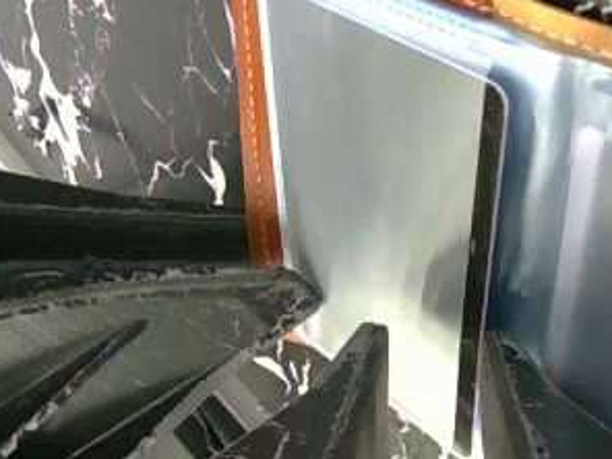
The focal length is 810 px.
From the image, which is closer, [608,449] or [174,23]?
[608,449]

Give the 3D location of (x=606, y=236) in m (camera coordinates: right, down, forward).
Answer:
(0.041, 0.001, 0.105)

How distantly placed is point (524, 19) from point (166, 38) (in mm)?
119

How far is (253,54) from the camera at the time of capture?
0.527 feet

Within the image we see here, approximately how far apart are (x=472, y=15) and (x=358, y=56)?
0.081 feet

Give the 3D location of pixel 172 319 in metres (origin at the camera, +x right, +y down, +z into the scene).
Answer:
(-0.026, 0.018, 0.172)

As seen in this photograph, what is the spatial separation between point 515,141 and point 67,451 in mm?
125

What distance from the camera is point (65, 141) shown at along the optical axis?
30.5 centimetres

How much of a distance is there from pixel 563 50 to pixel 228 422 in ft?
0.735

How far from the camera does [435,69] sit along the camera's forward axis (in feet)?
0.396

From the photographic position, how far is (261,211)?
18.3 cm

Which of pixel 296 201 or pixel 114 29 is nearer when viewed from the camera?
pixel 296 201

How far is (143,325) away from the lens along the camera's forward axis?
171 mm

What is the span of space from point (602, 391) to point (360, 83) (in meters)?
0.064

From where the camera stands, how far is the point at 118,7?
22.4 cm

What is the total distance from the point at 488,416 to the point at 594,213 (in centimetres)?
3.9

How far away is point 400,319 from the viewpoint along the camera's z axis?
0.522 feet

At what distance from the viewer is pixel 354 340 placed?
134 mm

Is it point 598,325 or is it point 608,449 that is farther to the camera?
point 598,325

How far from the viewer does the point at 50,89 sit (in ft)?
0.963

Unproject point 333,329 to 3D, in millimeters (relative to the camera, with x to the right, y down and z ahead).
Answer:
(7, 22, 182)

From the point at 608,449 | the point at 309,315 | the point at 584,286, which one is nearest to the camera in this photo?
the point at 608,449

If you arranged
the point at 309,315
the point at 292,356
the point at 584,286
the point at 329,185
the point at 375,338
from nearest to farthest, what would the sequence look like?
the point at 584,286 → the point at 375,338 → the point at 329,185 → the point at 309,315 → the point at 292,356
